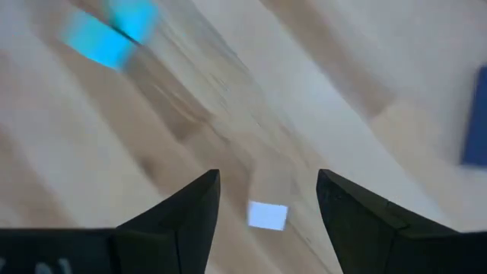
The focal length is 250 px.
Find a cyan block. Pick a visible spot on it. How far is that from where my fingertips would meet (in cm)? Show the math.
Where the fingertips would meet: at (271, 181), depth: about 10.9 cm
Cyan block: at (99, 43), depth: about 20.3 cm
Ahead = object depth - fingertip depth = 20.3 - 10.9 = 9.4 cm
Right of the fingertips: about -13.2 cm
Down from the fingertips: about -9.7 cm
Straight-line distance = sqrt(ahead^2 + right^2 + down^2) = sqrt(9.4^2 + (-13.2)^2 + (-9.7)^2) = 18.9 cm
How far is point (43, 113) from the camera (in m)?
0.230
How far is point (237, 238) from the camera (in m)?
0.206
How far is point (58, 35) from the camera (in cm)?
22.5
